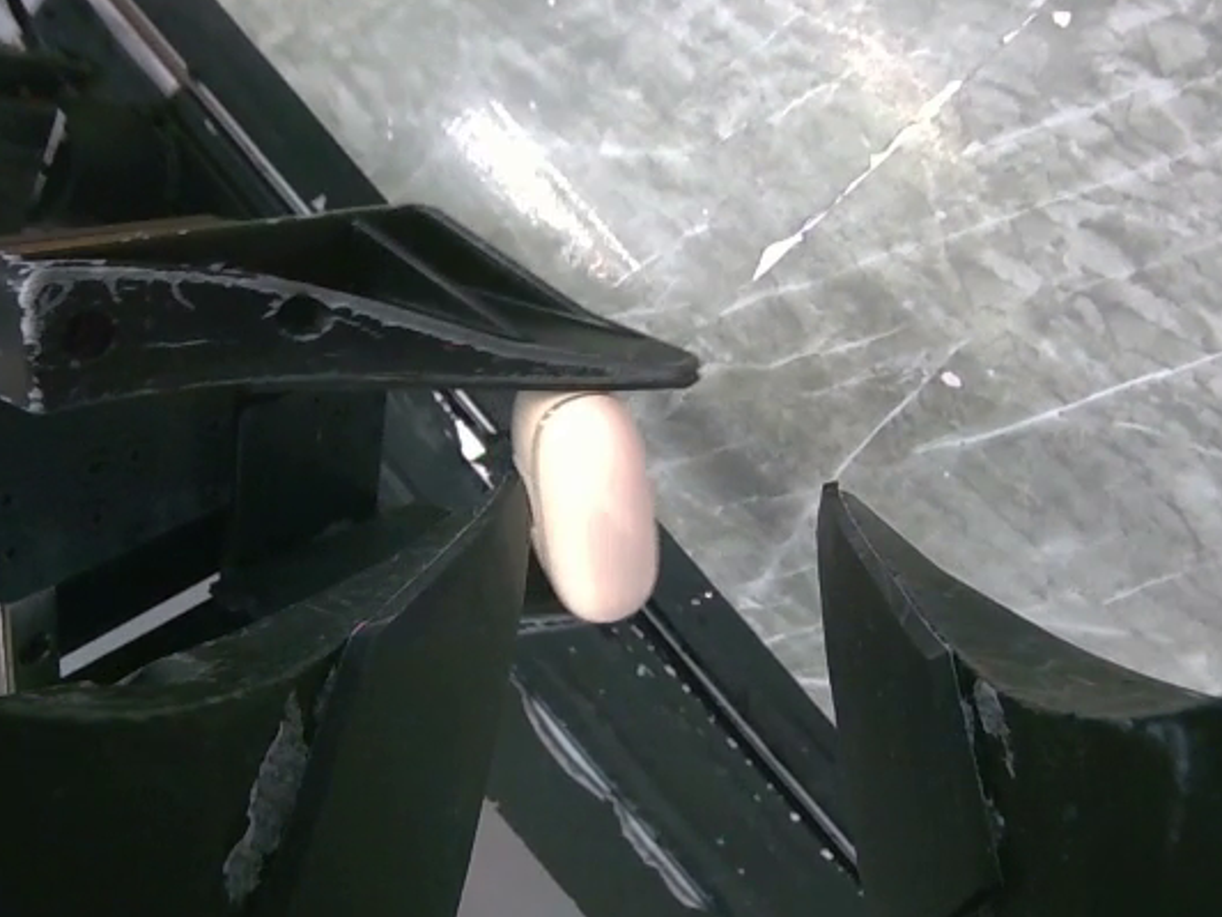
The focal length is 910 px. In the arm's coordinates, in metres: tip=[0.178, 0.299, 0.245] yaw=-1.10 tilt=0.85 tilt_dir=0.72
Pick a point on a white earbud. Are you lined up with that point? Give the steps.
White earbud: at (577, 442)
Spot straight below the gripper: (845, 407)
Error right in the image ≈ -0.028 m
Error up in the image ≈ 0.007 m (as if seen from straight overhead; perspective puts the point's pixel below the landing spot)
Image right, in the arm's axes = (cos(yaw), sin(yaw)) = (cos(-1.10), sin(-1.10)) = (0.454, -0.891)
Image up, in the arm's axes = (-sin(yaw), cos(yaw)) = (0.891, 0.454)
Move = error right · image right + error up · image up = -0.028 · (0.454, -0.891) + 0.007 · (0.891, 0.454) = (-0.006, 0.028) m
Target = tip + move = (0.178, 0.299) + (-0.006, 0.028) = (0.172, 0.327) m
Length of the move = √((-0.006)² + 0.028²) = 0.029 m
Lined up (within 0.02 m)? 0.029 ≥ 0.02, so no
